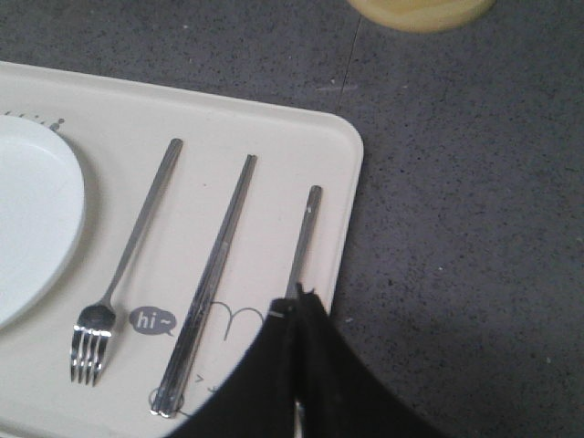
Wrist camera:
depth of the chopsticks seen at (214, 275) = 30.5 cm
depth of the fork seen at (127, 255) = 31.5 cm
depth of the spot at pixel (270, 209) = 32.6 cm
